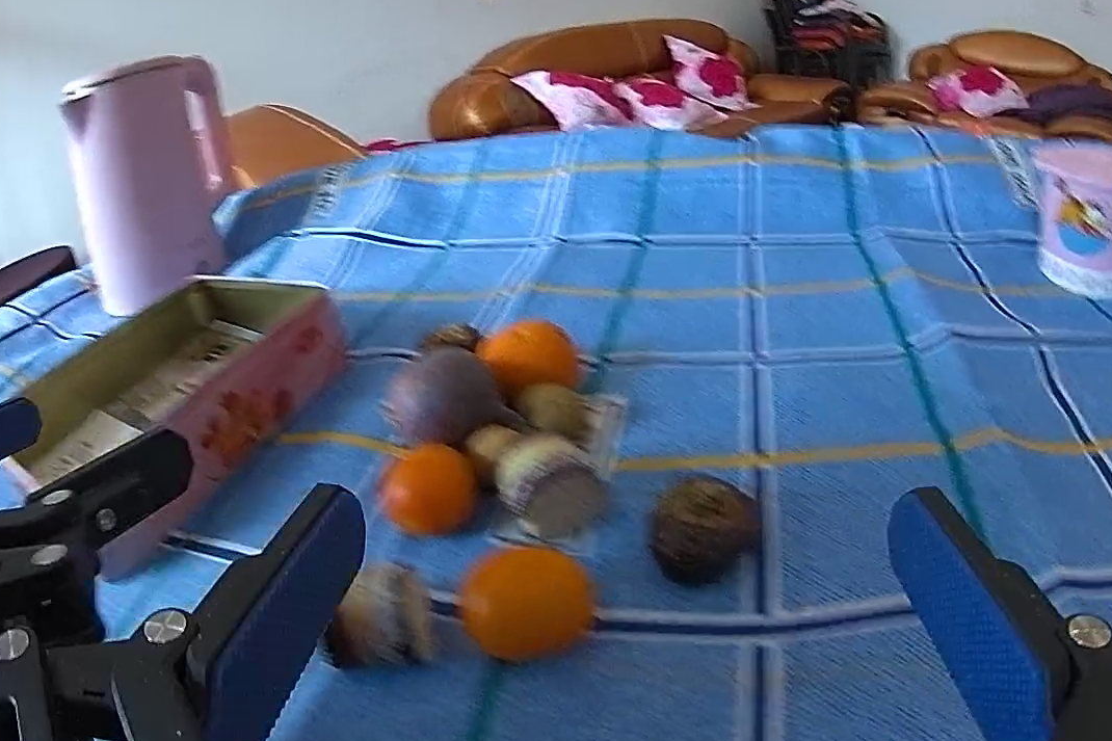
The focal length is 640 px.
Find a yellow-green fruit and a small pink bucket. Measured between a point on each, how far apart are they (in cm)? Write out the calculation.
Yellow-green fruit: pixel (555, 408), depth ≈ 26.0 cm
Small pink bucket: pixel (1097, 203), depth ≈ 31.2 cm
Gap across the image ≈ 33.9 cm
Depth gap = 31.2 − 26.0 = 5.2 cm
Straight-line distance = √(gap across the image² + depth gap²) = √(33.9² + 5.2²) = 34.3 cm
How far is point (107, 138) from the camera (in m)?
0.39
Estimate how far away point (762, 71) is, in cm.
400.4
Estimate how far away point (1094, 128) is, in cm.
247.7
